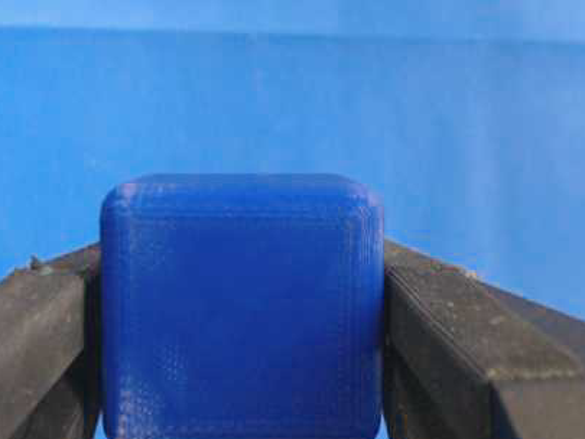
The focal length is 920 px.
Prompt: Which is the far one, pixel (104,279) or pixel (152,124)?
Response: pixel (152,124)

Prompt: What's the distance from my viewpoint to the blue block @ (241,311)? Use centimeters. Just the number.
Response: 13.2

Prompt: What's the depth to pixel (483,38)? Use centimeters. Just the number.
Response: 35.8

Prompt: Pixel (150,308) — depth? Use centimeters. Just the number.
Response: 13.0

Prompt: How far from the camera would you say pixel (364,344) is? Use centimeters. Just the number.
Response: 13.4

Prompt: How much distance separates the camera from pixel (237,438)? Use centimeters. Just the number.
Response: 13.3

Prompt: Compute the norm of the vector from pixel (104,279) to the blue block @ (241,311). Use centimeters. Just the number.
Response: 2.0

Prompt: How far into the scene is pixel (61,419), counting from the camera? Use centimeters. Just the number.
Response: 13.3

